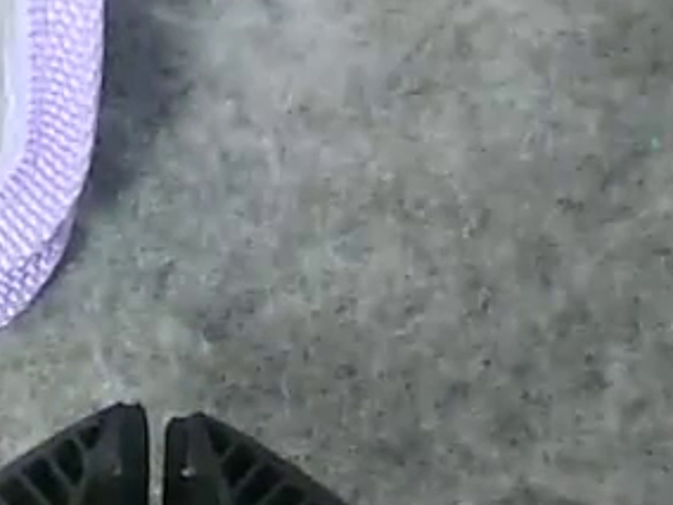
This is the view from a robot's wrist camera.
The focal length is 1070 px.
nearest to cam (point (x=55, y=482)|point (x=513, y=273)):
point (x=55, y=482)
point (x=503, y=88) camera depth:
14.4 cm
measured depth of point (x=31, y=295):
13.9 cm
Euclidean distance point (x=368, y=143) to point (x=31, y=295):
4.9 cm
